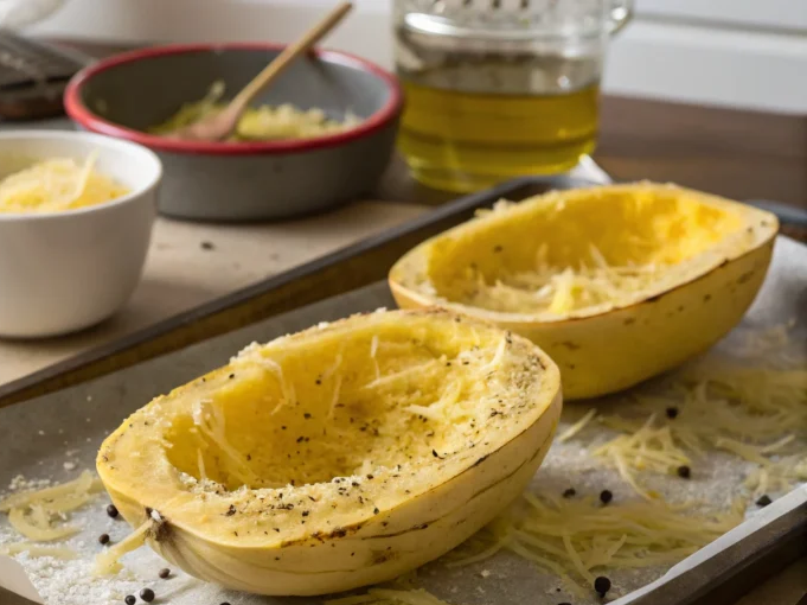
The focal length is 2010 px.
**Question:** The red-rimmed bowl @ <245, 163> is further than the white ceramic bowl @ <25, 244> by how much? Use millimeters.
**Answer:** 169 mm.

**Question:** Which is nearest the camera out of the halved spaghetti squash @ <338, 452> and the spot at <230, 266>?
**Answer:** The halved spaghetti squash @ <338, 452>.

**Question:** Depth reading at the spot at <264, 402>? Use millimeters.
**Answer:** 801 mm.

**Question:** Kindly provide the distance between the halved spaghetti squash @ <338, 452> and the red-rimmed bowl @ <245, 163>. Use millimeters.
**Answer:** 308 mm.

